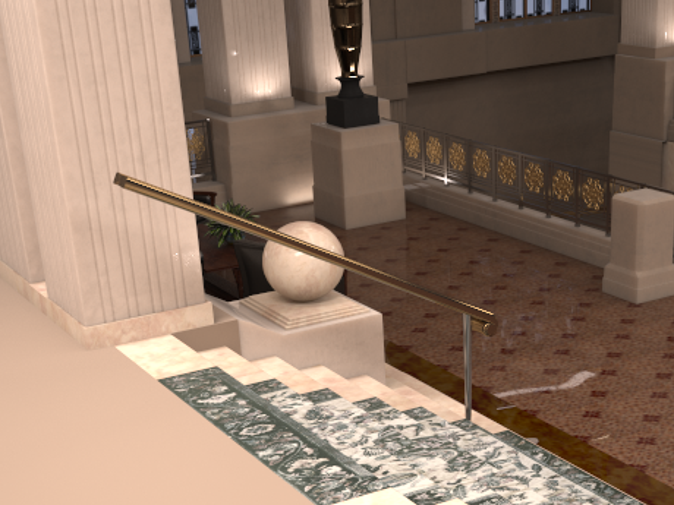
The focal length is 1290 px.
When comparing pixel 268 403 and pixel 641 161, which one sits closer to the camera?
pixel 268 403

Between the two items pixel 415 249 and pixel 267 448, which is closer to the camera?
pixel 267 448

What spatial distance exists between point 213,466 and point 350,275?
629 cm

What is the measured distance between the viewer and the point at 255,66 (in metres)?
14.3

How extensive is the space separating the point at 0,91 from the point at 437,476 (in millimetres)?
3544

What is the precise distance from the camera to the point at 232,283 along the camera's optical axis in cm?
1144

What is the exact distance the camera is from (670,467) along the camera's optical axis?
743 centimetres

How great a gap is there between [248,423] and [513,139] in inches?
760

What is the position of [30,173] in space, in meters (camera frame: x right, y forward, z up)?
(-1.69, 7.45, 0.41)

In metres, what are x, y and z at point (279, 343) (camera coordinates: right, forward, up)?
(-0.34, 7.65, -0.53)

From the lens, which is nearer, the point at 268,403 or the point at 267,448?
the point at 267,448

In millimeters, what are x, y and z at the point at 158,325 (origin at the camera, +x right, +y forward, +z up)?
(-986, 7277, -408)

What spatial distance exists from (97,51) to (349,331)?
2169mm

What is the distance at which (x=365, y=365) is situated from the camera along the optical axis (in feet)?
26.1

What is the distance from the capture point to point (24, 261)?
316 inches

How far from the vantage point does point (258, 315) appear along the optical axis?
8.05 metres

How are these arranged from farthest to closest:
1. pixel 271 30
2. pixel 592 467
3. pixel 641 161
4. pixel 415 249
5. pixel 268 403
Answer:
pixel 641 161
pixel 271 30
pixel 415 249
pixel 592 467
pixel 268 403

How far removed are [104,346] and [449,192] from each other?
23.1 ft

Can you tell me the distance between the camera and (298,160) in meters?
14.5

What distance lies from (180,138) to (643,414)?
3.40 metres

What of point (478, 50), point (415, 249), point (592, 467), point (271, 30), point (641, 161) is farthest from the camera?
point (478, 50)

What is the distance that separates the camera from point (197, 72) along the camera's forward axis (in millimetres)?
20847

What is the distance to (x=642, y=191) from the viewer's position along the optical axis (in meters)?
10.7
